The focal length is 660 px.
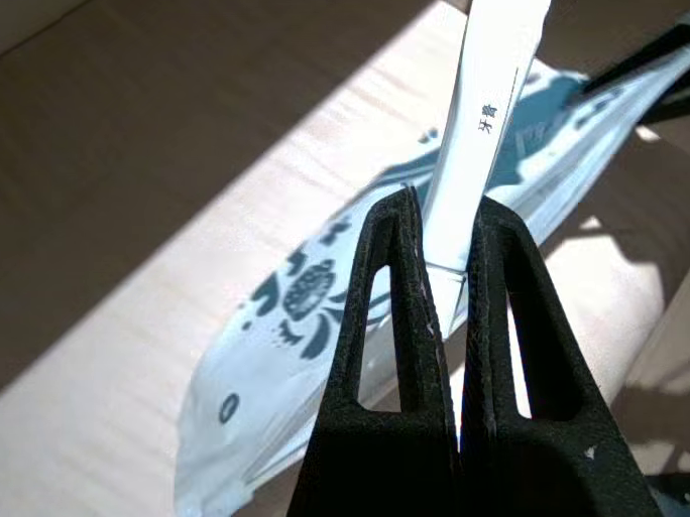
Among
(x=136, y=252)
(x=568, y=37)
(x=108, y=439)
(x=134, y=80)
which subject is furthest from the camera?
(x=568, y=37)

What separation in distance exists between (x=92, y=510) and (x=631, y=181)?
303 mm

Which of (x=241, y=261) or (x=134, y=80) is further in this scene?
(x=134, y=80)

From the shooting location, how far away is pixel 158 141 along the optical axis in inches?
13.46

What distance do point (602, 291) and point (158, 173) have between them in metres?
0.23

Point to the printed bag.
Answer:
(303, 296)

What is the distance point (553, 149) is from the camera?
0.704ft

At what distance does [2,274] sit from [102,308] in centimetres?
4.9

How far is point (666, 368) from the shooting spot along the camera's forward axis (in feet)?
3.61

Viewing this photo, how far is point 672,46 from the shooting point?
0.775ft

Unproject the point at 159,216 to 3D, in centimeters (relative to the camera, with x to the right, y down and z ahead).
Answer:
(-8.9, -2.1, 32.3)

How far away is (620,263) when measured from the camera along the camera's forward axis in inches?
12.88

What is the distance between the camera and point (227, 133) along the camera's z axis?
34.6 cm

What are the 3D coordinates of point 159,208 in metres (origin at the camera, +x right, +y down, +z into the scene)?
(-0.089, -0.025, 0.325)

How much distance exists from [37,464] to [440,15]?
1.038ft

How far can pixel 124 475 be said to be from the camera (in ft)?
0.89

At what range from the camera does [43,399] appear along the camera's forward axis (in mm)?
282
